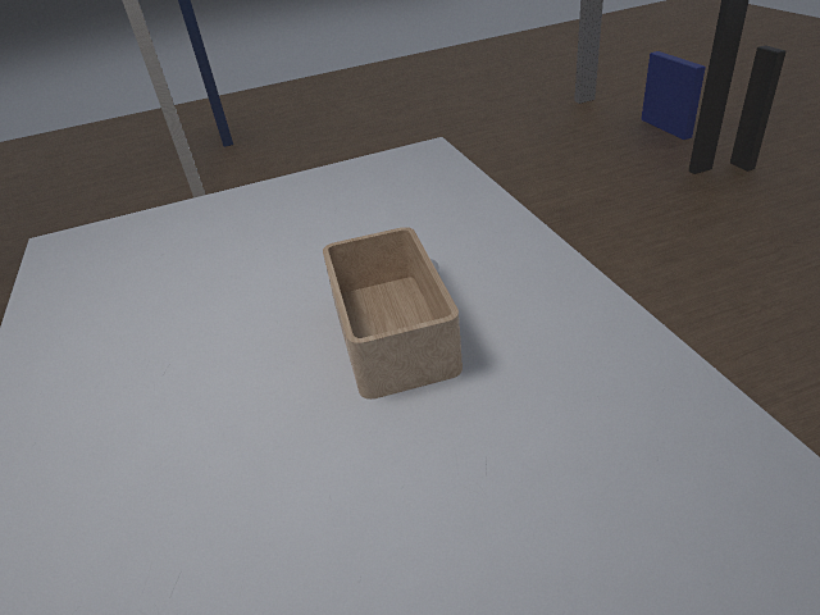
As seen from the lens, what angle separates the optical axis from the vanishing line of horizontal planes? 37°.
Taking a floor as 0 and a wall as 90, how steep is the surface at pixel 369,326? 0°.
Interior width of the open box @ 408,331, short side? 4 inches.
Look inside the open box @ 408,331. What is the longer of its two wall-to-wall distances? 7 inches.
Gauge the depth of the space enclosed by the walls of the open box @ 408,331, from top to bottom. 3 inches.
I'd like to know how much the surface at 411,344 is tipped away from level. 90°.
